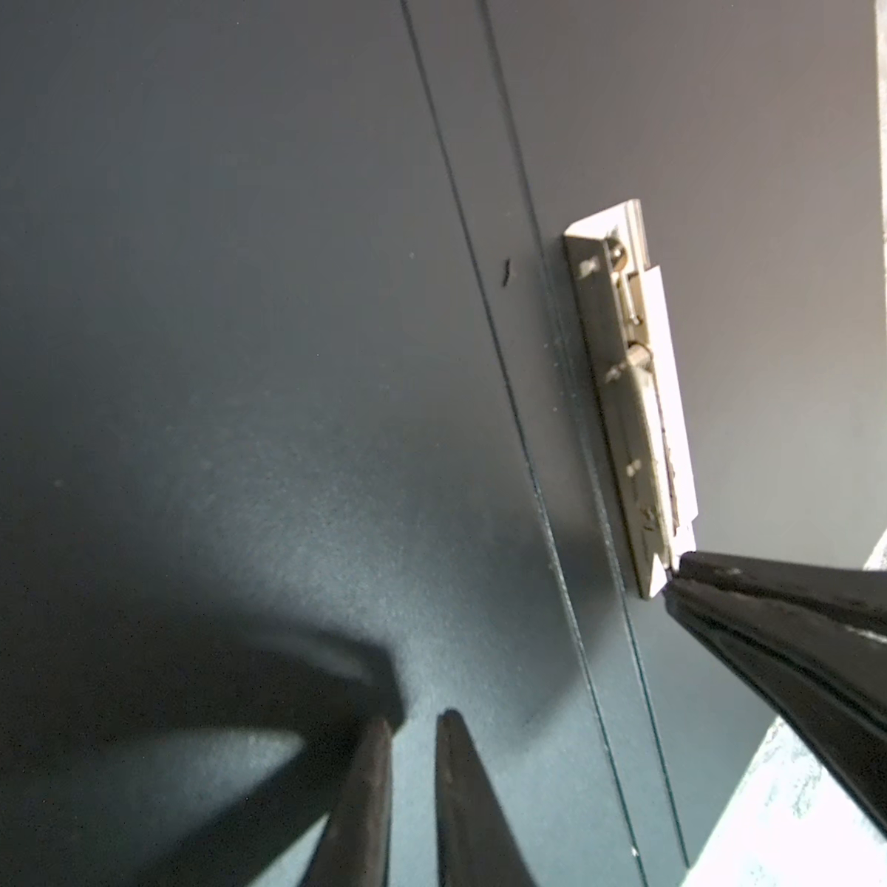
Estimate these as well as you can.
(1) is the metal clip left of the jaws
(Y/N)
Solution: N.
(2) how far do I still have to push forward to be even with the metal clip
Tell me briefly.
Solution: About 5.7 cm, forward only.
